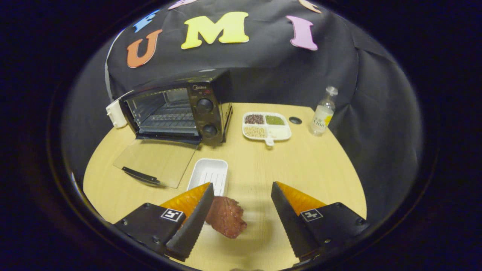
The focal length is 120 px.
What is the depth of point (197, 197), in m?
0.102
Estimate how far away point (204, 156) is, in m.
0.309
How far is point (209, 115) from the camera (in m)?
0.257
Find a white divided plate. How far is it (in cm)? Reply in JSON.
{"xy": [281, 132], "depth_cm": 37.1}
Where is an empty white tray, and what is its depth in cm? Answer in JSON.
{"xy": [208, 175], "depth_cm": 25.3}
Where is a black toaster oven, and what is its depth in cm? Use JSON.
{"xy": [180, 113], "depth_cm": 40.6}
